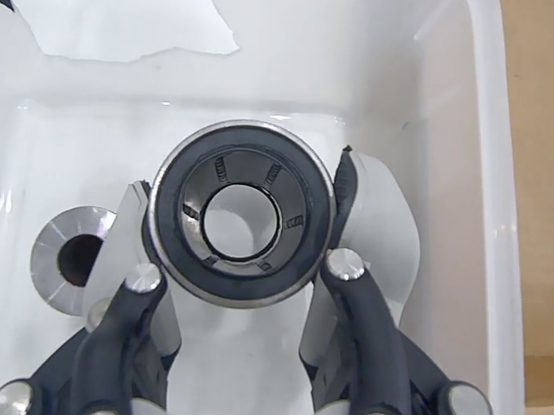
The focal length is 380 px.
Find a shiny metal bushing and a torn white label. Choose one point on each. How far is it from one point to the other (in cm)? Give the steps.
Shiny metal bushing: pixel (68, 257), depth ≈ 13.2 cm
Torn white label: pixel (122, 16), depth ≈ 13.1 cm
Offset in the image plane ≈ 8.7 cm
Depth offset = 13.2 − 13.1 = 0.1 cm
Total distance = √(offset in the image plane² + depth offset²) = √(8.7² + 0.1²) = 8.7 cm
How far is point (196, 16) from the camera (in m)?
0.129
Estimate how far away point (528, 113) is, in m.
0.200
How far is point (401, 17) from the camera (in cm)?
12.4
